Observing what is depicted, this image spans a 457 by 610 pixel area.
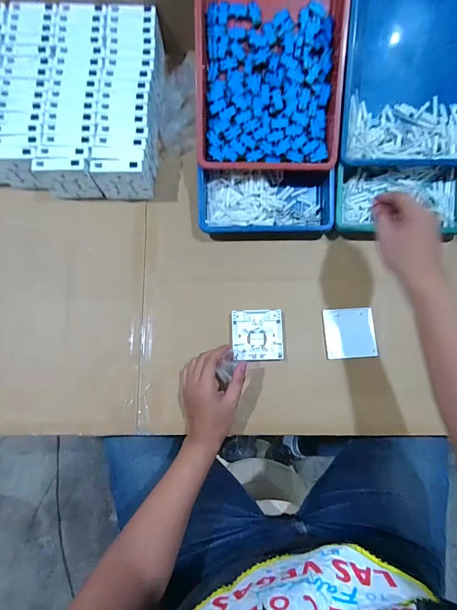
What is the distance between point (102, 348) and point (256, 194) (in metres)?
0.389

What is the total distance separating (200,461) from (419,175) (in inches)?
24.28

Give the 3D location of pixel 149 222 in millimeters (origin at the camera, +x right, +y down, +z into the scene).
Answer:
(-148, -152, 627)

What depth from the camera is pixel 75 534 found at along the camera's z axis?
1109mm

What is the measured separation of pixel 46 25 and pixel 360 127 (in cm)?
58.2

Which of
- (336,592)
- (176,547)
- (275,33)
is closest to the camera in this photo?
(336,592)

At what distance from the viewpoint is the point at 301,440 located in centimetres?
97.2

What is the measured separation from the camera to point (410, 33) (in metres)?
0.564

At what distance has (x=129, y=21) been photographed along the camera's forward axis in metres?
0.613

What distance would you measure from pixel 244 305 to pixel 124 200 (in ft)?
0.989

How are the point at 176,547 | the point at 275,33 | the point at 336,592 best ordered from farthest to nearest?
the point at 275,33 → the point at 176,547 → the point at 336,592

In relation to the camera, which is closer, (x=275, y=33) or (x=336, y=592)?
(x=336, y=592)

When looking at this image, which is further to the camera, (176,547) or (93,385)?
(93,385)

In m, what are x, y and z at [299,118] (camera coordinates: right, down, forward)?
(0.121, -0.313, 0.575)

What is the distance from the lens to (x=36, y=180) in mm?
625

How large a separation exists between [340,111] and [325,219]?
16.8 cm

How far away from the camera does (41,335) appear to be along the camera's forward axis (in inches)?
25.31

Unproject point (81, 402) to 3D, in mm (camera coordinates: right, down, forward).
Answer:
(-253, 169, 554)

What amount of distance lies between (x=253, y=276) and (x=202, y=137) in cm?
25.5

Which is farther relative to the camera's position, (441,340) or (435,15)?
(435,15)

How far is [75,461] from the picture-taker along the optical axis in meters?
1.183

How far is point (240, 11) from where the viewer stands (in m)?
0.558

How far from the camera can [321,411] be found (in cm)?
54.6
